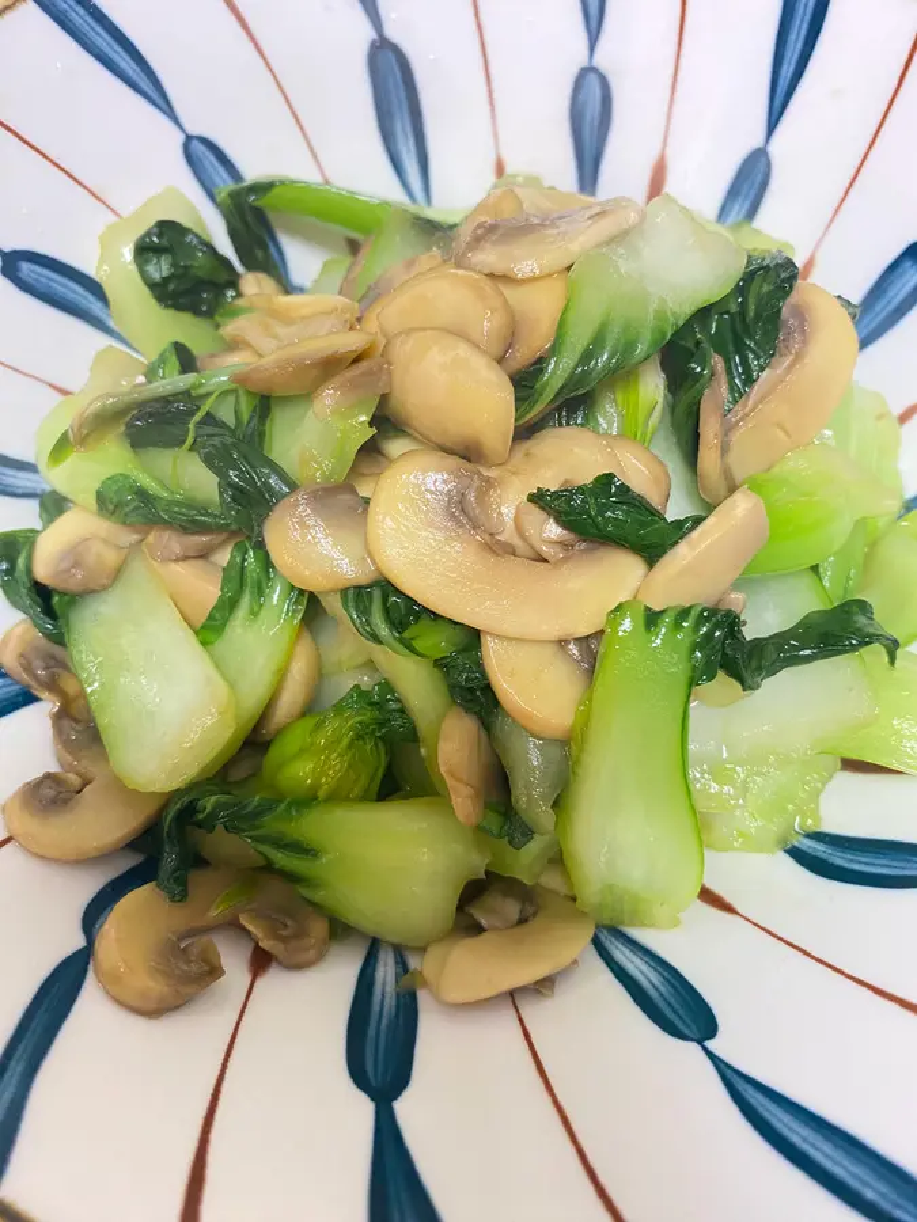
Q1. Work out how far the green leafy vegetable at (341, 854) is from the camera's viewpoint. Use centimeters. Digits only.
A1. 21.0

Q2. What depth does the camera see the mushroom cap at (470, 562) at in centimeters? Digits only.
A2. 20.3

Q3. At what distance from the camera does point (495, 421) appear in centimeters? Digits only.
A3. 20.9

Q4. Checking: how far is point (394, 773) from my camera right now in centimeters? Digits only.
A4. 23.5

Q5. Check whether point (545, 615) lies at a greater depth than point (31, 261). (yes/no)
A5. No.

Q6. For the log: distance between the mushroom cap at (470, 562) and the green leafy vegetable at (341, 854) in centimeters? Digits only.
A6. 5.9

